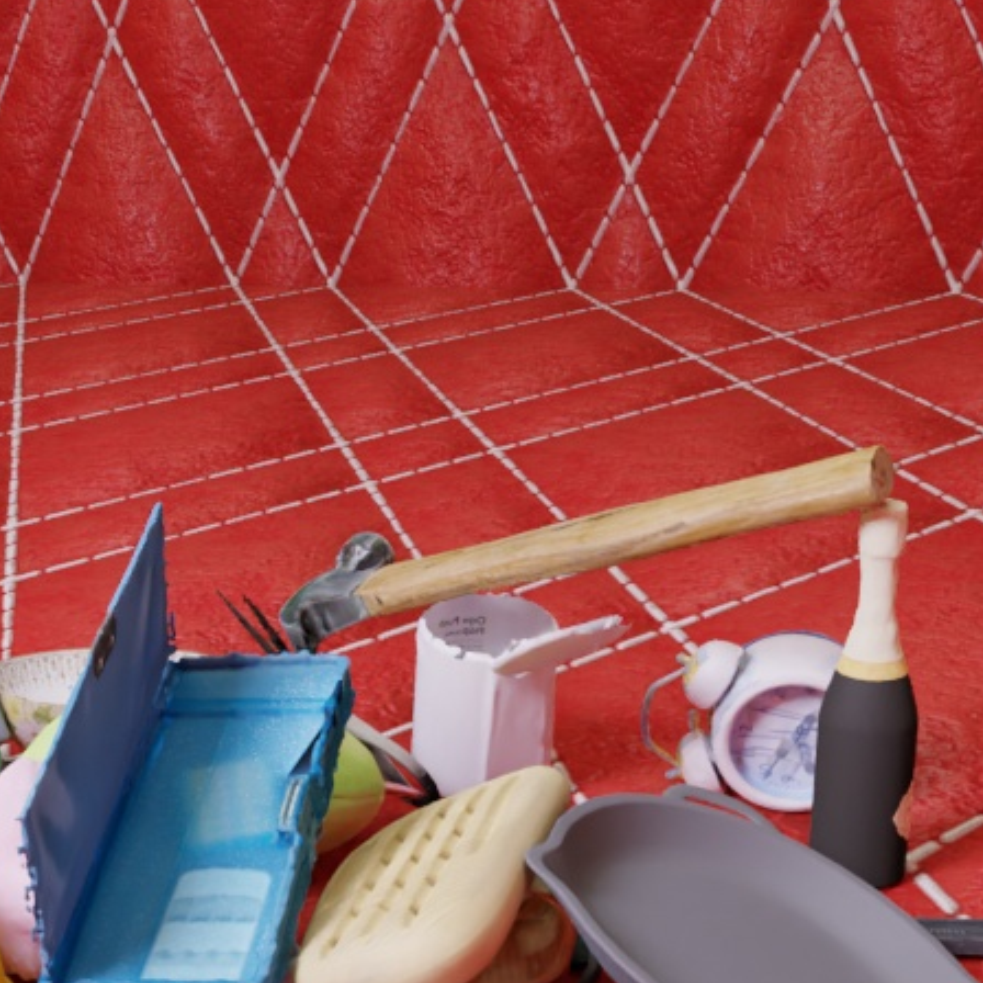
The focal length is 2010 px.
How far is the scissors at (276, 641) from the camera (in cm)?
105.1
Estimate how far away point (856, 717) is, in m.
0.922
